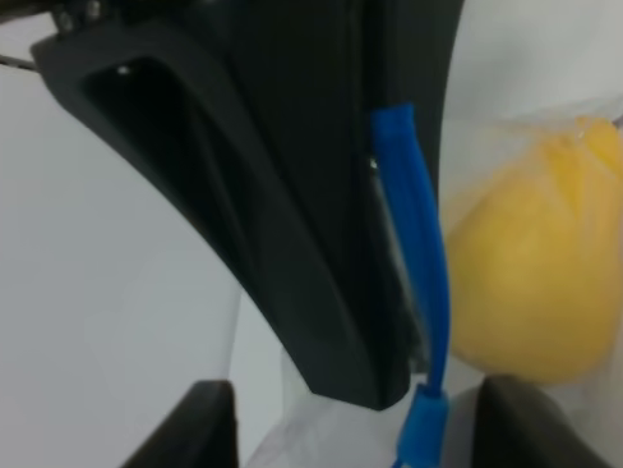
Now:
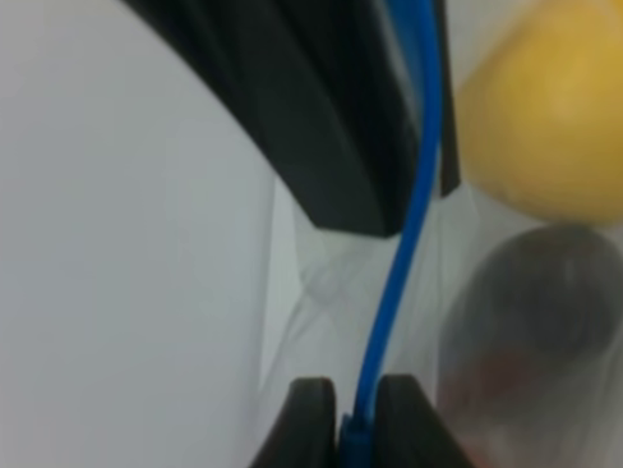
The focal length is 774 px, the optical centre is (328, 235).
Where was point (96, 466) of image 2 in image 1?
out of view
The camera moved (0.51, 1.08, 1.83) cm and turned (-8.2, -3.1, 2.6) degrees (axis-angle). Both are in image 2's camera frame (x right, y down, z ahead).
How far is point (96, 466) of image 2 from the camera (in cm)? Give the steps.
Match in image 1: out of view, so can't triangulate
Depth ≈ 47.8 cm
